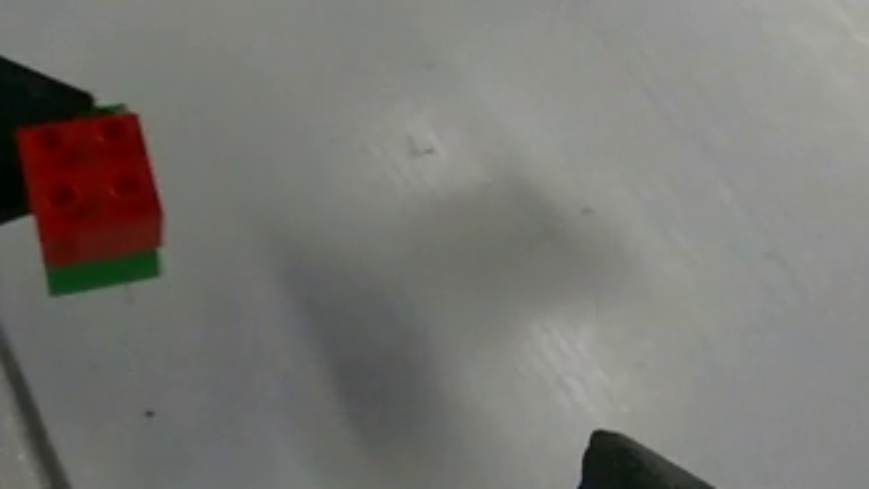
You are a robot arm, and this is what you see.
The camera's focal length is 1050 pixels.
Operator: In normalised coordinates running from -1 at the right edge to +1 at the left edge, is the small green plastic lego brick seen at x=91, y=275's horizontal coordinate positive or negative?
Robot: Positive.
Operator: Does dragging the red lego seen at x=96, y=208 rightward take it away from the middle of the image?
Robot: No.
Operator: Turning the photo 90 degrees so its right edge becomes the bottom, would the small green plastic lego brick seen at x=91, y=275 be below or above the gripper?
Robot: Above.
